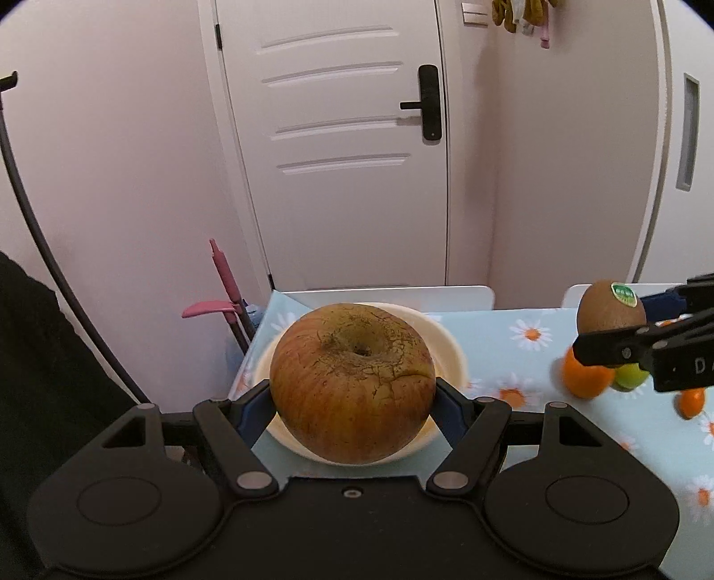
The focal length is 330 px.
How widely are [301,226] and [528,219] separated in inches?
33.17

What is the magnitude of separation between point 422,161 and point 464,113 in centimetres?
23.9

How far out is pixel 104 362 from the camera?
574 millimetres

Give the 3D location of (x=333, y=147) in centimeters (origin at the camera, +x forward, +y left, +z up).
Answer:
(109.2, 7.1, 57.6)

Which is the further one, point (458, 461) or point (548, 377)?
point (548, 377)

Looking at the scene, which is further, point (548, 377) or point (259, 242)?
point (259, 242)

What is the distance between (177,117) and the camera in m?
0.796

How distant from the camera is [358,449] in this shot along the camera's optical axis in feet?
0.368

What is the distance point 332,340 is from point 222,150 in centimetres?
124.7

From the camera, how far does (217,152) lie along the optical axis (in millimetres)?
1057

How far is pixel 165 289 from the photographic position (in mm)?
821

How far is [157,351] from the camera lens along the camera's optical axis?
775 mm

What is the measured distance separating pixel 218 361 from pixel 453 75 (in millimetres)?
1283

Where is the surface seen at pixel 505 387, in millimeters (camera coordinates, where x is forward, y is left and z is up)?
(305, -153, -79)

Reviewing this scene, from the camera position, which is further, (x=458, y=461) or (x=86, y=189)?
(x=86, y=189)

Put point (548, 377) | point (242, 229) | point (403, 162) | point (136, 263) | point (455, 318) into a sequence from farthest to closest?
point (242, 229)
point (403, 162)
point (136, 263)
point (455, 318)
point (548, 377)

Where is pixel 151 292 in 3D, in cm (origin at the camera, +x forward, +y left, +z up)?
(76.1, 52.9, 4.2)

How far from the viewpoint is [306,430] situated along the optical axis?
0.114 m

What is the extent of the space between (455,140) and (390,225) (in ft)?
1.367

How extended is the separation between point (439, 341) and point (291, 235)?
109.8 centimetres

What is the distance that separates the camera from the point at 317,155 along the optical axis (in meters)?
1.114

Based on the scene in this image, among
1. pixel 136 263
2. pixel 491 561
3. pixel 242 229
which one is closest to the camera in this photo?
pixel 491 561

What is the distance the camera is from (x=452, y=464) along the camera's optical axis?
66mm
